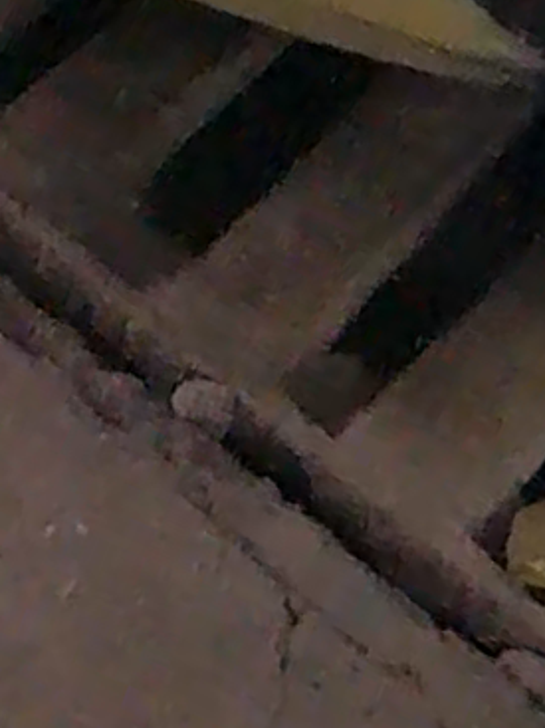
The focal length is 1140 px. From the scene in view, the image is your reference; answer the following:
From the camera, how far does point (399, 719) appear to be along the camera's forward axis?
0.44 m

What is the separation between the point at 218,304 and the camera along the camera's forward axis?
544 millimetres

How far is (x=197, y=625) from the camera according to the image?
0.45m

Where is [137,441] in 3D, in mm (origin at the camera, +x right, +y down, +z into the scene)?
(-58, 33, 493)

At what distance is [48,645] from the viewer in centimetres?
43.7

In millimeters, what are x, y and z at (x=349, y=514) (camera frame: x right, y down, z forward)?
(34, 65, 494)

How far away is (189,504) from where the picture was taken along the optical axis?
0.47 meters

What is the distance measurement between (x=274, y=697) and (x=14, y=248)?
0.25 meters

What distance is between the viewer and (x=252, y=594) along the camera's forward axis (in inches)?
17.95

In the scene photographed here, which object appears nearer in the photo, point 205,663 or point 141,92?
point 205,663

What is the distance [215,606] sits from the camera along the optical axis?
1.483ft

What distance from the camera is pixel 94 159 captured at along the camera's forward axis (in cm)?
59.7

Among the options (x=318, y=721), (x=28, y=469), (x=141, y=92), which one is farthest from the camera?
(x=141, y=92)

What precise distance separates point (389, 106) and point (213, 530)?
236mm

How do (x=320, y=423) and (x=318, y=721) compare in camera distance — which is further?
(x=320, y=423)

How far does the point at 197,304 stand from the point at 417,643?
190mm

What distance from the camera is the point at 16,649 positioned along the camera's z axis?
1.425 ft

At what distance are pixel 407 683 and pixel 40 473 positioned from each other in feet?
0.56

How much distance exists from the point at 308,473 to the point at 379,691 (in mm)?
104

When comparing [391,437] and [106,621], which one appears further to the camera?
[391,437]

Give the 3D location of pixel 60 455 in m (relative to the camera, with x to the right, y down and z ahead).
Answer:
(-0.089, 0.039, 0.482)

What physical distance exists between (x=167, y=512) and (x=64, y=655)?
0.230 feet

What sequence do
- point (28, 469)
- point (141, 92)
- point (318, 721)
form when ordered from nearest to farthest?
point (318, 721), point (28, 469), point (141, 92)
